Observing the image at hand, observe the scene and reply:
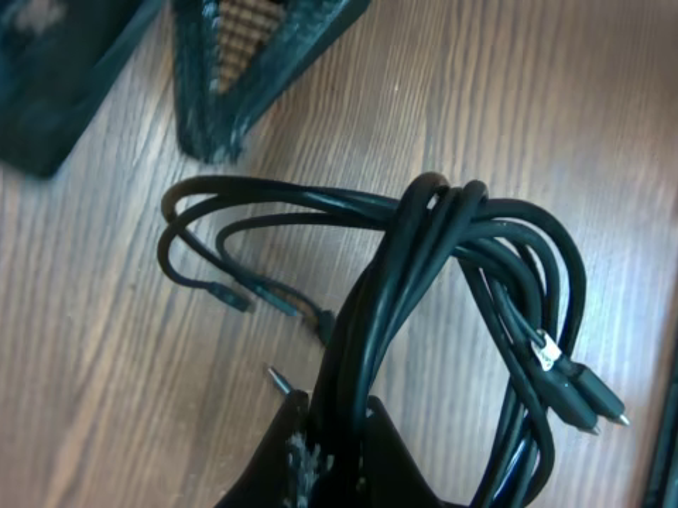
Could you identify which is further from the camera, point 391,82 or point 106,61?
point 391,82

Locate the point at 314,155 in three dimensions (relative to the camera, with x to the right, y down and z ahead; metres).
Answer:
(-0.015, -0.060, 0.283)

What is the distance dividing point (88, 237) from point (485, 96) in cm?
26.0

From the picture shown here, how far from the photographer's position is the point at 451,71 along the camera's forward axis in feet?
0.962

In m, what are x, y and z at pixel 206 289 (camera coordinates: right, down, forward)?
(-0.079, 0.022, 0.275)

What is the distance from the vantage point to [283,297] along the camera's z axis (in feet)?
0.920

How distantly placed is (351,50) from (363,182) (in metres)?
0.083

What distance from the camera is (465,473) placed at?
0.963 feet

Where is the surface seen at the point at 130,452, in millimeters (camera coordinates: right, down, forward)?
(-123, 117, 270)

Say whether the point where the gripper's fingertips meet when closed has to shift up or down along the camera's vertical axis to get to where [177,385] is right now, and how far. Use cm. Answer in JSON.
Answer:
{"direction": "down", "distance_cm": 4.5}

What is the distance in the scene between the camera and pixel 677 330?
31.1cm

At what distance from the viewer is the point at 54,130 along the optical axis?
0.086m

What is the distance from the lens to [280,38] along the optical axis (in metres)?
0.144

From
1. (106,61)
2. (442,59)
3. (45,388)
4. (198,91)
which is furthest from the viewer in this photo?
(442,59)

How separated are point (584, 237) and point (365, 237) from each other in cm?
14.8

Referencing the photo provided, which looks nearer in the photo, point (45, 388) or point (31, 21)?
point (31, 21)

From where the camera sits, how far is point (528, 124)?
299 mm

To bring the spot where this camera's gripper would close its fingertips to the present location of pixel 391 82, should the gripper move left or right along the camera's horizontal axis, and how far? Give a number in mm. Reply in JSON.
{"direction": "right", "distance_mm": 33}

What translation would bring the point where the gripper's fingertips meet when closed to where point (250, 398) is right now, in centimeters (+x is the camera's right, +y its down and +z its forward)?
(-5.3, 5.4, 18.3)

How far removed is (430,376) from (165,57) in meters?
0.254

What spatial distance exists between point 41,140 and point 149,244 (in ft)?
0.638

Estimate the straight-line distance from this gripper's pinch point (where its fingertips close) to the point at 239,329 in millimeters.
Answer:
192

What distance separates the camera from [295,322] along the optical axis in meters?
0.281

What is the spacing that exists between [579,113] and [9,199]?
0.358m

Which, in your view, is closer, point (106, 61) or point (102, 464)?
point (106, 61)

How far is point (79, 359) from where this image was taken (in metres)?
0.267

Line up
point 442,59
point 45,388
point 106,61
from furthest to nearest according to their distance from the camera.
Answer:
point 442,59 → point 45,388 → point 106,61
